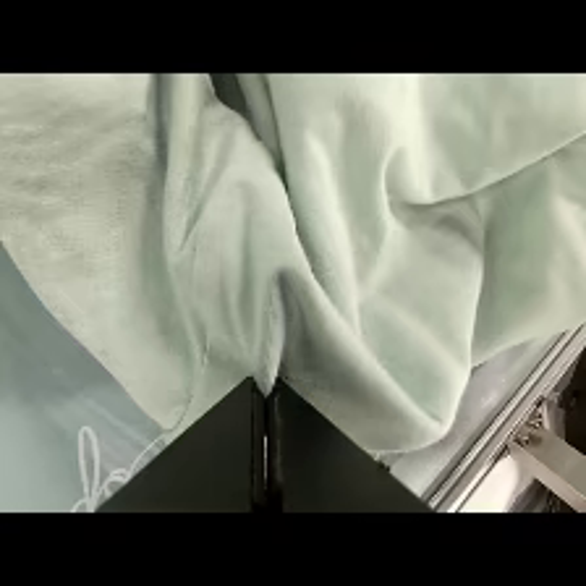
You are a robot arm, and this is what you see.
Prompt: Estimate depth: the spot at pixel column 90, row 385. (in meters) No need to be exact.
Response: Looks like 0.22 meters.

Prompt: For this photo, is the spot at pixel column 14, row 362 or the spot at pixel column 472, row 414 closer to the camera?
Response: It looks like the spot at pixel column 14, row 362 is nearer.

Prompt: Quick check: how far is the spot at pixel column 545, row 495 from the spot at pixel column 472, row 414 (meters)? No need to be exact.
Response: Straight line: 0.17 meters.

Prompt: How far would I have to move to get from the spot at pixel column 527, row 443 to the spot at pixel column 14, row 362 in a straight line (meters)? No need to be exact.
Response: Around 0.40 meters, point to point.

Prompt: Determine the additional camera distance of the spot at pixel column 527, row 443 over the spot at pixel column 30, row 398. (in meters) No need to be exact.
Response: Around 0.27 meters, I think.

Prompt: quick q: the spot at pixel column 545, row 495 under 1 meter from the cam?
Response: Yep

